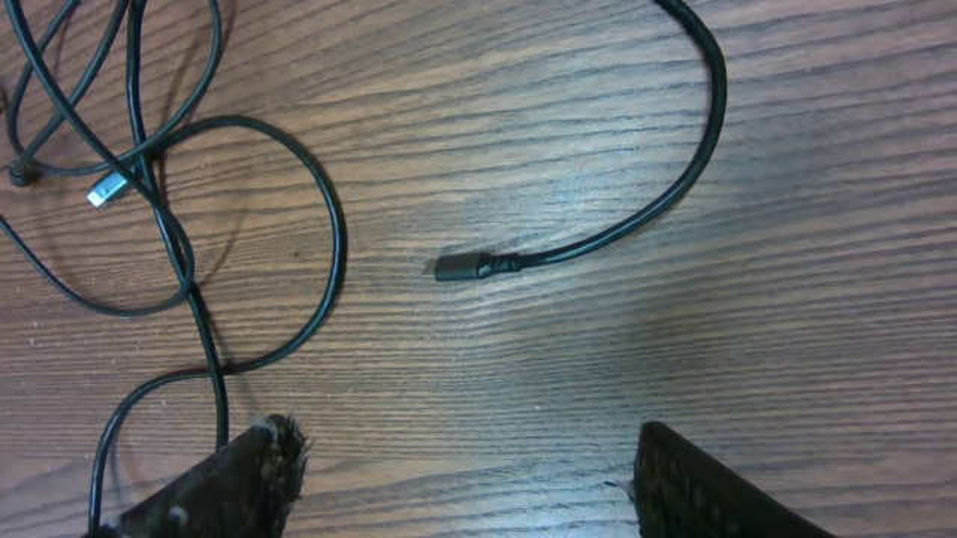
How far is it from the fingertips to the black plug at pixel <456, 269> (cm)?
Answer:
Something like 10.9 centimetres.
